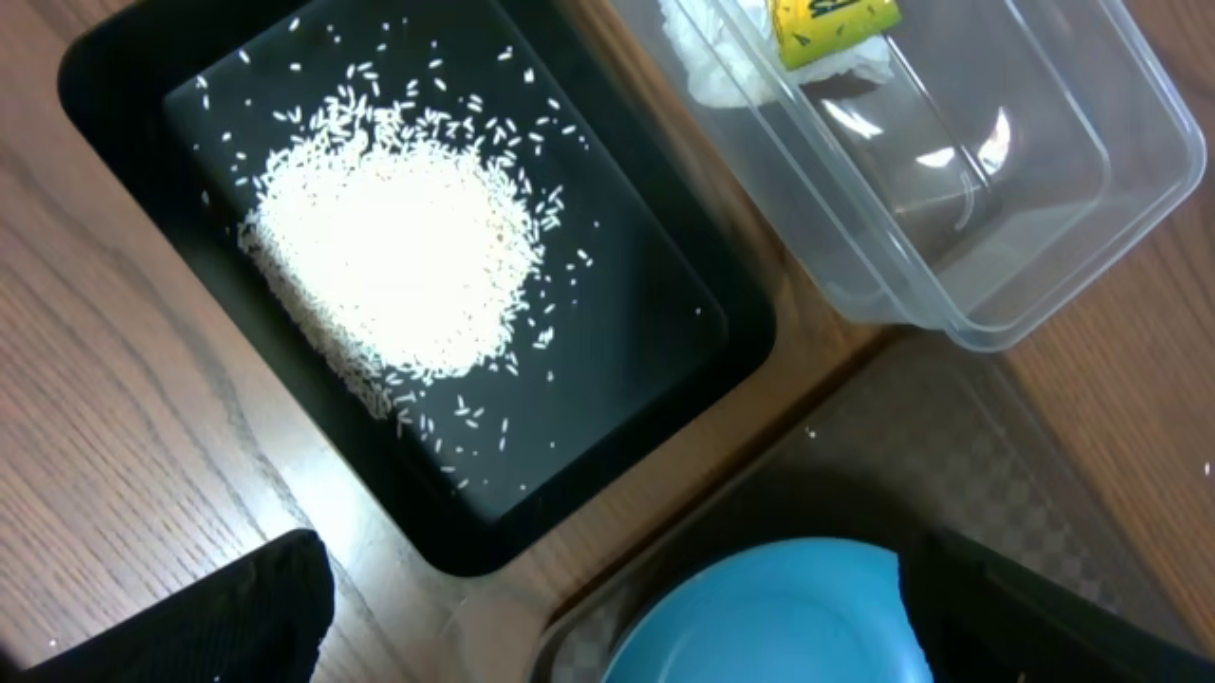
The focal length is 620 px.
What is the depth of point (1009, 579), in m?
0.074
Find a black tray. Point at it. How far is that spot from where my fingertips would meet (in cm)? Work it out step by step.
Where the fingertips would meet: at (606, 561), depth ≈ 9.5 cm
Black tray: at (669, 329), depth ≈ 31.0 cm
Forward = object depth − fingertip depth = 31.0 − 9.5 = 21.5 cm
Right of the fingertips ≈ 2.9 cm
Down from the fingertips ≈ -4.1 cm
Distance = √(forward² + right² + down²) = √(21.5² + 2.9² + (-4.1)²) = 22.1 cm
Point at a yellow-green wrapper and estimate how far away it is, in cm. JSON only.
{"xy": [821, 27], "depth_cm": 27.8}
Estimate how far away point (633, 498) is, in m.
0.307
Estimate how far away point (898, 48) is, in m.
0.322
